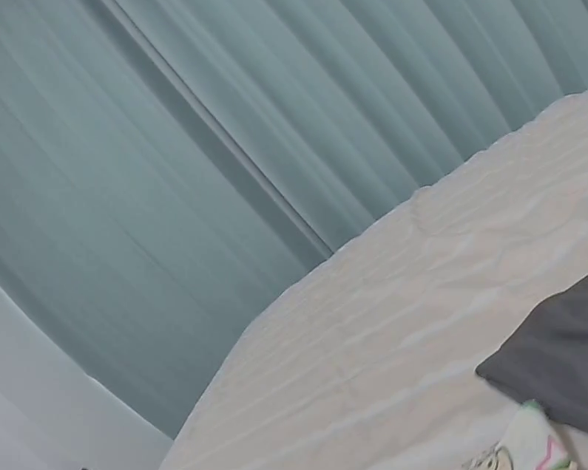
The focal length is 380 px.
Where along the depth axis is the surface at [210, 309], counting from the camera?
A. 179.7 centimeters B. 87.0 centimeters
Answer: A.
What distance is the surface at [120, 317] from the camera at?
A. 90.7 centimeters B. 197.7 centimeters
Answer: B.
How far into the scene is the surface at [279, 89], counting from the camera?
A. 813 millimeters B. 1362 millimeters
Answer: B.
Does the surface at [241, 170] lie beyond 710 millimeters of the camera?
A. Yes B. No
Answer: A.
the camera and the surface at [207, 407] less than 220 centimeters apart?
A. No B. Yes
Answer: B.
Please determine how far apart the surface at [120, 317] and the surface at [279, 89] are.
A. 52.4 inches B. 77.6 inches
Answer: A.
